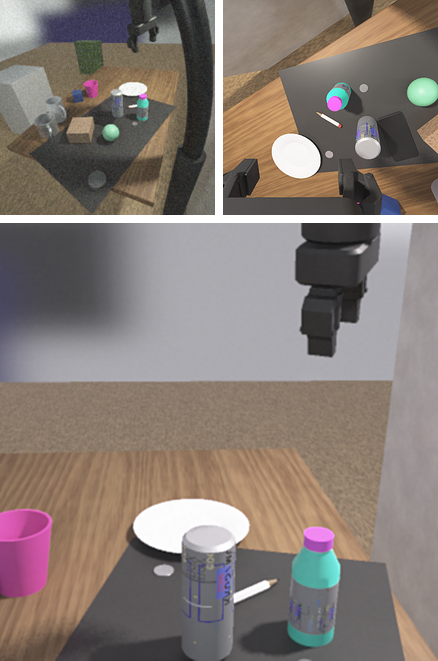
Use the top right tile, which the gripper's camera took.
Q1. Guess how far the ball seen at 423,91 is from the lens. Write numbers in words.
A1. Fourteen inches.

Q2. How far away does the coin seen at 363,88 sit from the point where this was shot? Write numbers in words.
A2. Eighteen inches.

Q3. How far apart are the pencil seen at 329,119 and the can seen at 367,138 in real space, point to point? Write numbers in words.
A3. Six inches.

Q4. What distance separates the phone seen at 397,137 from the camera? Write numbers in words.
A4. Eighteen inches.

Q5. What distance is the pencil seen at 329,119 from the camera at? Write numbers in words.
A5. Nineteen inches.

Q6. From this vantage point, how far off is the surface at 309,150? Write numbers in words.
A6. Twenty-one inches.

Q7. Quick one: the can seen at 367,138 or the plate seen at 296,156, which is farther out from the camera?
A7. The plate.

